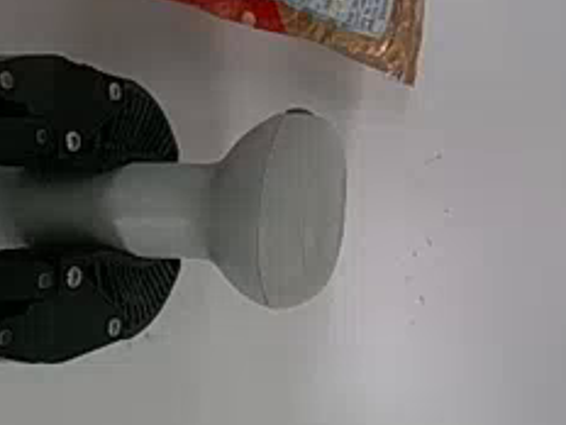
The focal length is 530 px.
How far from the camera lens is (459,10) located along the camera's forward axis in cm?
30.2

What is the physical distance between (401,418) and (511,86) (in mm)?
226

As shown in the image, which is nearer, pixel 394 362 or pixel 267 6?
pixel 267 6

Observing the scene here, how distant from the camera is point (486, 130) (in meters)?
0.32

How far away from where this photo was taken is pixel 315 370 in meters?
0.31

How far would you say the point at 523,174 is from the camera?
34.1cm

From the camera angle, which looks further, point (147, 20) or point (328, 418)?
point (328, 418)

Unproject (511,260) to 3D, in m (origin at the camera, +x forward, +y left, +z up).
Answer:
(0.351, -0.158, -0.033)

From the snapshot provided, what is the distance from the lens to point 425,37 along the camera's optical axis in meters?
0.30

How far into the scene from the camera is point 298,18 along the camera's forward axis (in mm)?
230

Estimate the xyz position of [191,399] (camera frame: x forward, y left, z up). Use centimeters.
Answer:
(28.2, 4.6, -9.7)

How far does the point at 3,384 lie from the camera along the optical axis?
0.25 metres

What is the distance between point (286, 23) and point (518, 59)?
0.576 feet

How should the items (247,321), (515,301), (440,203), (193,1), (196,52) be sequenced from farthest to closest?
(515,301) → (440,203) → (247,321) → (196,52) → (193,1)

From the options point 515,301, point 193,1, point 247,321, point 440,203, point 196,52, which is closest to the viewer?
point 193,1

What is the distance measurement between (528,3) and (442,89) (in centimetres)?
8.6

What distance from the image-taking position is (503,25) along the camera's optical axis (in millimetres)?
315

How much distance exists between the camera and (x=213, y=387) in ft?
0.94

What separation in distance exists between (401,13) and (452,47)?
0.235 feet

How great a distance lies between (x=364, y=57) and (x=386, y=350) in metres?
0.18

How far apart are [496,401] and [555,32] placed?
261 mm

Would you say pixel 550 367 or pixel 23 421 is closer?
pixel 23 421

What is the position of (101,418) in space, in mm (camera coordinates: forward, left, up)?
(267, 86, -99)
